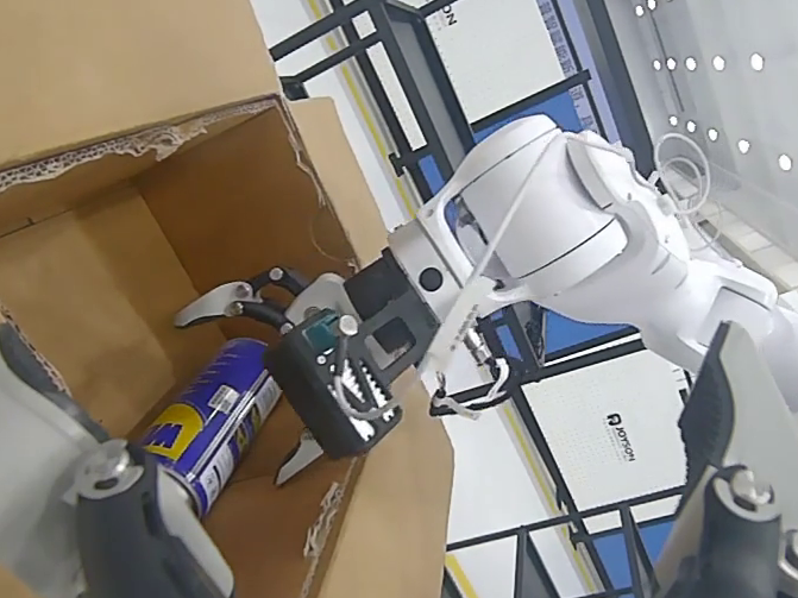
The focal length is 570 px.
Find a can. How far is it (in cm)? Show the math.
Location: (212, 423)
Opposite edges: (180, 396), (250, 443)
Apparent size = sqrt((250 - 180)**2 + (443 - 396)**2) = 84 px
Real size ~ 5.8 cm
Distance from the camera = focal length * real size / apparent size = 570 * 5.8 / 84 = 39.4 cm
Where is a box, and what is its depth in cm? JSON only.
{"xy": [52, 35], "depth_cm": 21.8}
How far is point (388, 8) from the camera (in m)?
0.972
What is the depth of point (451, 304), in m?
0.339
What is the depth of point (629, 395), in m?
3.287
